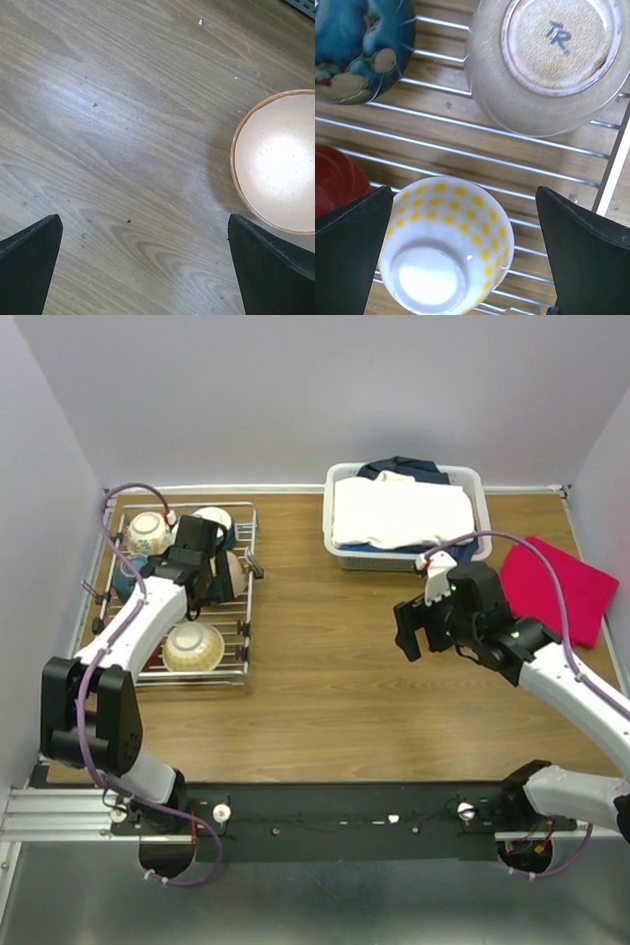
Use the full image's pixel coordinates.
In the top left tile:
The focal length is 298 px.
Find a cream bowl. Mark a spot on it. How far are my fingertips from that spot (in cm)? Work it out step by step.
Where the fingertips would meet: at (143, 222), depth ~ 14.9 cm
Cream bowl: at (304, 162), depth ~ 27.7 cm
Forward = object depth - fingertip depth = 27.7 - 14.9 = 12.8 cm
Right of the fingertips ~ 14.7 cm
Down from the fingertips ~ -3.9 cm
Total distance = sqrt(forward**2 + right**2 + down**2) = sqrt(12.8**2 + 14.7**2 + (-3.9)**2) = 19.9 cm
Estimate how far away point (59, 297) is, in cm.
29.8
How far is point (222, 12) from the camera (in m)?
0.288
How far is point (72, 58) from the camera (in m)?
0.294
